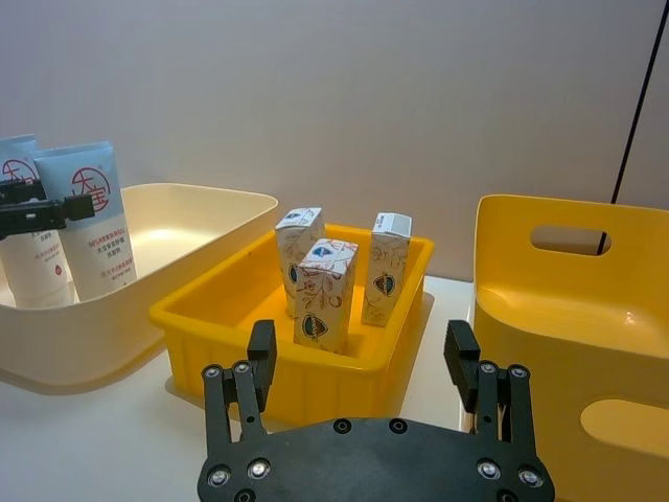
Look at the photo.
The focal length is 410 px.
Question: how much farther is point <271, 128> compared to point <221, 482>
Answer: 43.7 centimetres

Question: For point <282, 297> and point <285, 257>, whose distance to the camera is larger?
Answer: point <282, 297>

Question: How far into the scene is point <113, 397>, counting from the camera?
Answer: 31.5 centimetres

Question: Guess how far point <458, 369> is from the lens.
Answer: 15.7 centimetres

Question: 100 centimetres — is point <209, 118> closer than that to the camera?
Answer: yep

